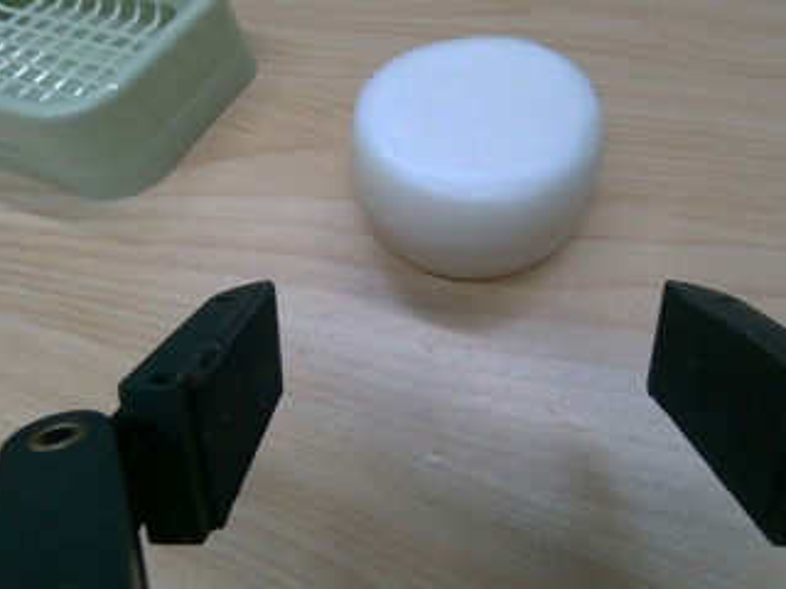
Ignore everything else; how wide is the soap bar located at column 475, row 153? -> The real width of the soap bar located at column 475, row 153 is roughly 5.9 centimetres.
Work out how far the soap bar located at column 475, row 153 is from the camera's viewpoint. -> The range from the camera to the soap bar located at column 475, row 153 is 12.4 centimetres.
